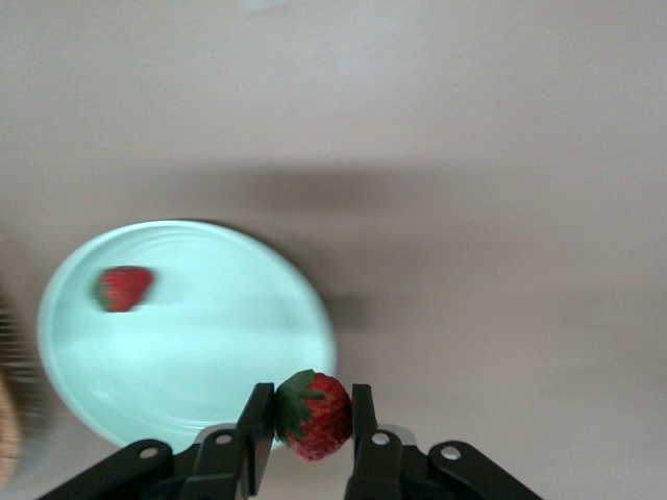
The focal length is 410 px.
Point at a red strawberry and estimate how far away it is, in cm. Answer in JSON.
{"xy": [314, 405], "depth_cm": 14.6}
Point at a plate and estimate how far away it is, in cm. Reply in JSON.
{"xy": [227, 320], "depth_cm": 29.8}
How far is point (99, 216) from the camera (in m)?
0.27
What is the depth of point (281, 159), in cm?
26.4
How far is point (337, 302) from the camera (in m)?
0.30
